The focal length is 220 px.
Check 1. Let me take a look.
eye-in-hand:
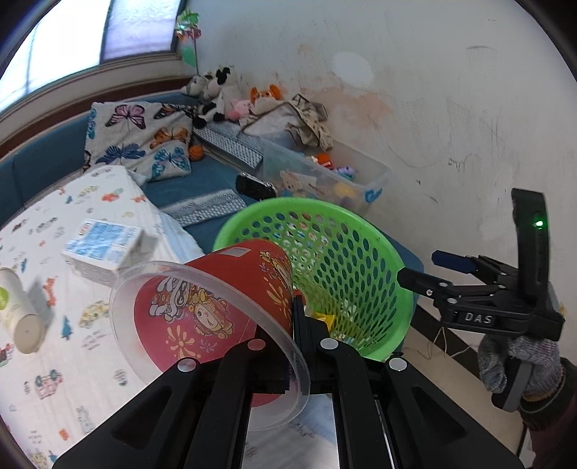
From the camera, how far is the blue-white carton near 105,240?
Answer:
about 18.1cm
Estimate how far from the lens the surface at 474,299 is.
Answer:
about 11.1cm
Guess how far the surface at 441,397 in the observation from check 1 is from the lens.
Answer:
about 4.2cm
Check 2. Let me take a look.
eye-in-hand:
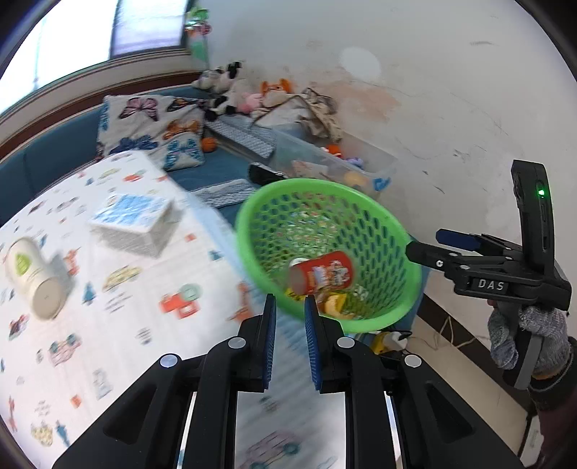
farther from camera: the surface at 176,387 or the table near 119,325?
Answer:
the table near 119,325
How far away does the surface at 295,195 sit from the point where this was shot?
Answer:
about 37.5cm
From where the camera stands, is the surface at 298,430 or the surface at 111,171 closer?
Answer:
the surface at 298,430
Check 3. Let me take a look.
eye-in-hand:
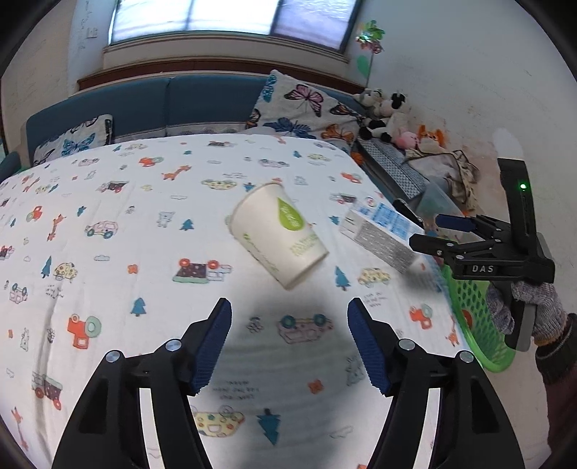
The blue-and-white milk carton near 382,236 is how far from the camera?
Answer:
about 25.7cm
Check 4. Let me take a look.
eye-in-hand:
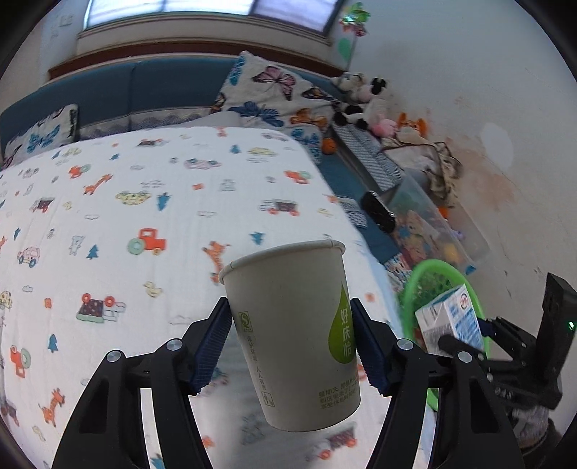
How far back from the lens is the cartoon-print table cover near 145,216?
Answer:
about 22.0cm
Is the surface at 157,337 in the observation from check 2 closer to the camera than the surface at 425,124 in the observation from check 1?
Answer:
yes
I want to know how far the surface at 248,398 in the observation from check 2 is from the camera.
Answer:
about 14.7cm
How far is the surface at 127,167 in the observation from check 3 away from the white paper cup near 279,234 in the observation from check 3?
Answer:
about 30.7cm
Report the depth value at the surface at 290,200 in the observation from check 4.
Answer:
about 31.1cm
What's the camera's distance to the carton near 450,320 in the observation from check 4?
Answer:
about 15.5cm
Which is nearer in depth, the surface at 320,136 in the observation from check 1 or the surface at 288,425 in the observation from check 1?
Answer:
the surface at 288,425 in the observation from check 1
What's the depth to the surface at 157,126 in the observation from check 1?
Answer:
about 84.2cm
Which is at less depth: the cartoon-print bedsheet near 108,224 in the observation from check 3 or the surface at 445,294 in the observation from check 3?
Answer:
the cartoon-print bedsheet near 108,224 in the observation from check 3
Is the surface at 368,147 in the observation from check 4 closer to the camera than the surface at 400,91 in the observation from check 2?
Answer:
no
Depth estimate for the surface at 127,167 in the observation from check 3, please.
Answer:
about 28.5cm
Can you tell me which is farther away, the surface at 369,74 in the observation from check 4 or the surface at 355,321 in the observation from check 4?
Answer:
the surface at 369,74 in the observation from check 4
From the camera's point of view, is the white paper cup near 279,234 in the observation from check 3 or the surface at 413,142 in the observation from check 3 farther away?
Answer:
the surface at 413,142 in the observation from check 3
